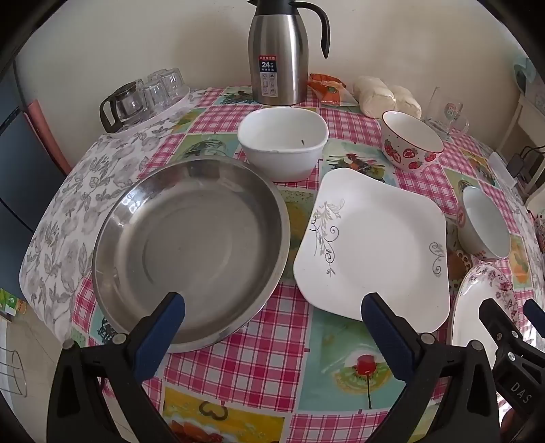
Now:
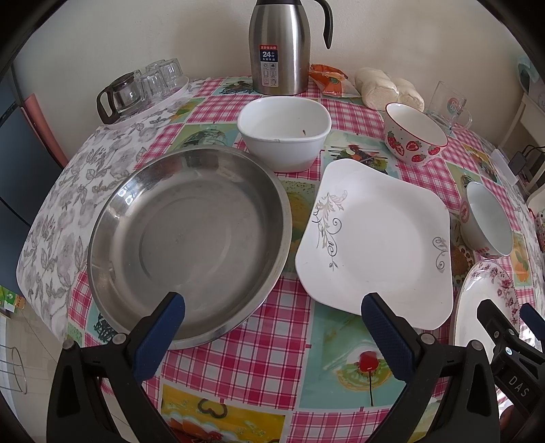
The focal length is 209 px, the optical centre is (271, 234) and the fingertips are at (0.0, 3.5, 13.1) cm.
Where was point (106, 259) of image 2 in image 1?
[110, 265]
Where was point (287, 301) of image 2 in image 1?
[286, 306]
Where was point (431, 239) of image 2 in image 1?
[427, 245]
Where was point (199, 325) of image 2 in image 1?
[200, 330]
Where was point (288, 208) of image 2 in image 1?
[286, 217]
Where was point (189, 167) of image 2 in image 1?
[191, 177]
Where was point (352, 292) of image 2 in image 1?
[349, 297]
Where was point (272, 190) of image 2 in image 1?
[271, 200]
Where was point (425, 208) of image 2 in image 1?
[422, 214]
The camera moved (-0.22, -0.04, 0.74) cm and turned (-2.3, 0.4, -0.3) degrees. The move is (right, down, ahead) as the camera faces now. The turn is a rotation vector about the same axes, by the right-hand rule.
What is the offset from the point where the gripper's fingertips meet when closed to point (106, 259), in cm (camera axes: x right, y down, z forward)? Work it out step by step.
In image 1: (110, 265)
Lens distortion: too large to triangulate
Depth by eye ≈ 18.7 cm
Right of the camera ≈ -19.4 cm
Down from the camera ≈ 2.9 cm
Offset = (right, down, depth) - fingertips = (-19.4, 2.9, 18.7) - (0.0, 3.5, 13.1) = (-19.4, -0.6, 5.6) cm
Between the fingers? no
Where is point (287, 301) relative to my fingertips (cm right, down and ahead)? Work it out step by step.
In image 1: (286, 306)
Lens distortion: small
Without the rotation = (286, 306) rotated by (2.3, -0.4, 0.3) degrees = (284, 297)
Disparity in y = 297 - 301 = -4 px, too small to triangulate
Depth by eye ≈ 18.1 cm
Right of the camera ≈ 1.4 cm
Down from the camera ≈ 6.0 cm
Offset = (right, down, depth) - fingertips = (1.4, 6.0, 18.1) - (0.0, 3.5, 13.1) = (1.4, 2.5, 5.0) cm
Between the fingers? no
